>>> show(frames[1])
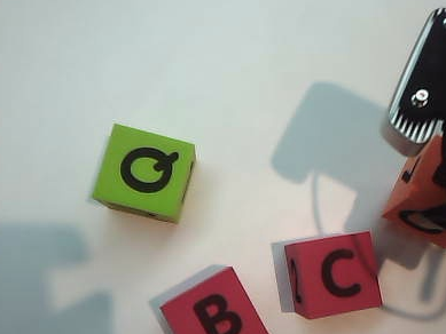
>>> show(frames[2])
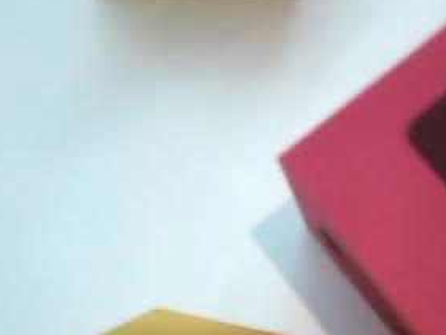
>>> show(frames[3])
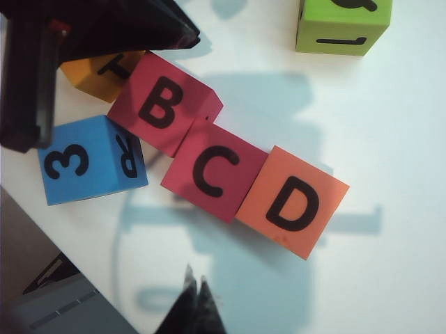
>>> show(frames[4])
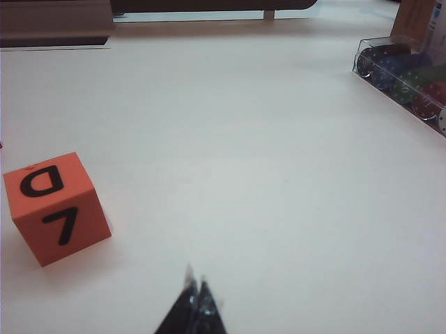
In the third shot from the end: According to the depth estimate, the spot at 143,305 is 15.8 centimetres from the camera.
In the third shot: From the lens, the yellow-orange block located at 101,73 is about 21.1 centimetres away.
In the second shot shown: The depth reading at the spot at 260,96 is 16.7 centimetres.
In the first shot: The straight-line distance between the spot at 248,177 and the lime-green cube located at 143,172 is 8.6 centimetres.
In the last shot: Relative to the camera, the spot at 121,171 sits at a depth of 30.5 centimetres.
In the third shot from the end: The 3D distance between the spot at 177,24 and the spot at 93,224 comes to 5.1 centimetres.
